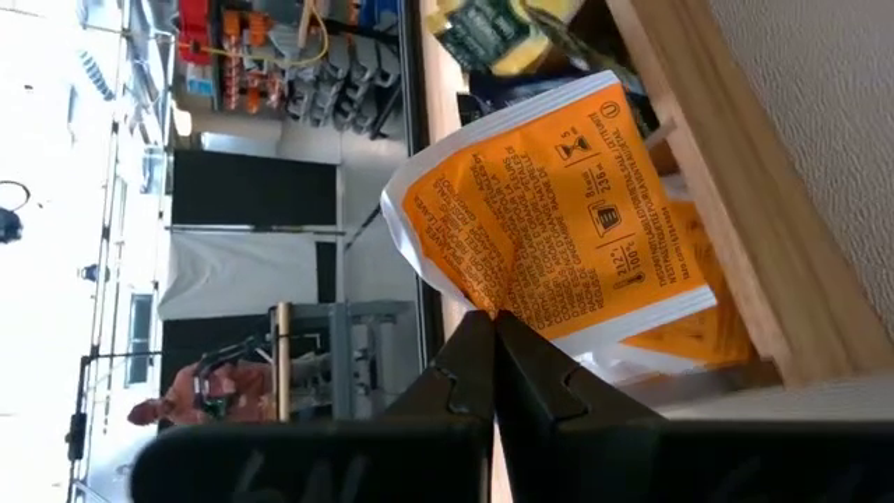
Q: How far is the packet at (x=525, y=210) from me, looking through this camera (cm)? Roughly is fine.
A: The packet at (x=525, y=210) lies at roughly 11cm from the camera.
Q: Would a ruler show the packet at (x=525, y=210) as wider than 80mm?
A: No
